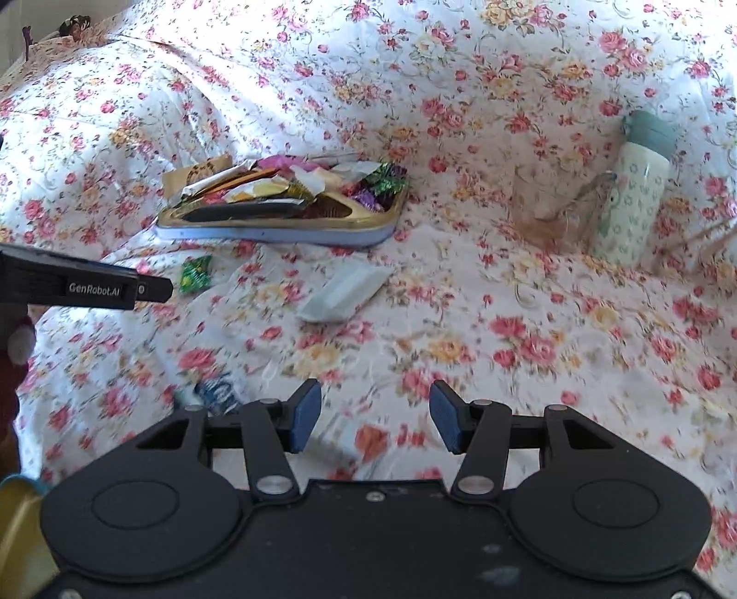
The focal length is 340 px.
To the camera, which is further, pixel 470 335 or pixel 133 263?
pixel 133 263

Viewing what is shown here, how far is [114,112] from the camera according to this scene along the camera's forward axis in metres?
0.311

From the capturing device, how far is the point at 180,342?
23.9 centimetres

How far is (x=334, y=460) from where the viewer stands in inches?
6.75

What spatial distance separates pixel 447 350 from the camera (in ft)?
0.774

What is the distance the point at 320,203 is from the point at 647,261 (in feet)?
1.237

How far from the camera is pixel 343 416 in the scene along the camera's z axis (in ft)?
0.610

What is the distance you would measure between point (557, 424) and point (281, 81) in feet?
1.677

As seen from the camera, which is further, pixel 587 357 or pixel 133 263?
pixel 133 263

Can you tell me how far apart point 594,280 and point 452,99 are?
25.6cm

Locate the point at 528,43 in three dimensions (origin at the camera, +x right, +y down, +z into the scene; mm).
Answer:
(150, -258, 245)

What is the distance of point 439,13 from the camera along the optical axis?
254 mm

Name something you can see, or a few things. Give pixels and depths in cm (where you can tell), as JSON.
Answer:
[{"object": "pale green patterned bottle", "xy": [638, 203], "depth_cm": 27.4}, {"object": "clear glass mug", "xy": [553, 208]}, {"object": "blue-white wrapper", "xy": [217, 394], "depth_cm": 17.6}]

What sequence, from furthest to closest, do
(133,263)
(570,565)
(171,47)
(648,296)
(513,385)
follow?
1. (171,47)
2. (133,263)
3. (648,296)
4. (513,385)
5. (570,565)

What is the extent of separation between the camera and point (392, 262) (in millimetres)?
313

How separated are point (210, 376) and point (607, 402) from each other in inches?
10.80

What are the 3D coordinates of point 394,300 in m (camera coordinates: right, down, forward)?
(0.014, -0.001, 0.277)

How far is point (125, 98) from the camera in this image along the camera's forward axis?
32.1 cm
